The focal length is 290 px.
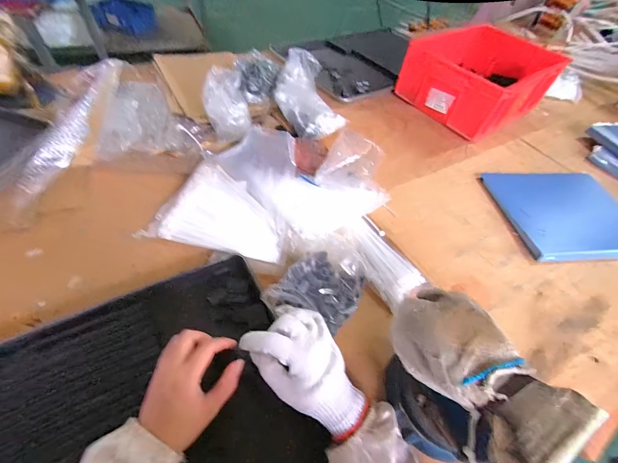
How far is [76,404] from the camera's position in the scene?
338mm

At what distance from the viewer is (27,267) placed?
18.35 inches

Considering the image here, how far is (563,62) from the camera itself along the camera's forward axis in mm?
808

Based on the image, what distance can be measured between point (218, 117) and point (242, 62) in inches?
10.39

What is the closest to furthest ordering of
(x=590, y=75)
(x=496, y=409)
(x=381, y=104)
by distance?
(x=496, y=409), (x=381, y=104), (x=590, y=75)

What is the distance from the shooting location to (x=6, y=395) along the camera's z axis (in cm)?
33.1

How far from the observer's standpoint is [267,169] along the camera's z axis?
21.71 inches

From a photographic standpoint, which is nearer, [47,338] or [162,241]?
[47,338]

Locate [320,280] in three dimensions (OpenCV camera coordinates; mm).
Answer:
(18, 78, 461)

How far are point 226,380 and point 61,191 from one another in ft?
1.541

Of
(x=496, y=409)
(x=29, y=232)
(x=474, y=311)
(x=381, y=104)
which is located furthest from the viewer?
(x=381, y=104)

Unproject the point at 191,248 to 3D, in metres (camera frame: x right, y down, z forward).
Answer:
(-0.202, 0.029, 0.501)

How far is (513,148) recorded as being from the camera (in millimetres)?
794

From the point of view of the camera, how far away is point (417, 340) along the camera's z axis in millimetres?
316

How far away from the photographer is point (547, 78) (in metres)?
0.837

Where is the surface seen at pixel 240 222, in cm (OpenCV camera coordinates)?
(-12.4, -1.7, 52.9)

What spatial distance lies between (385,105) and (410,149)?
0.176 metres

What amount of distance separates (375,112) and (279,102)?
0.916 feet

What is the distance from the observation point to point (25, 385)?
0.339 metres

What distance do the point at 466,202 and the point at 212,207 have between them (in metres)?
0.523

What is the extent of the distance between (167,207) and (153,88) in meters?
0.409

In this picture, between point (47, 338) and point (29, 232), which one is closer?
point (47, 338)

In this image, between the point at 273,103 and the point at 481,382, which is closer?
the point at 481,382
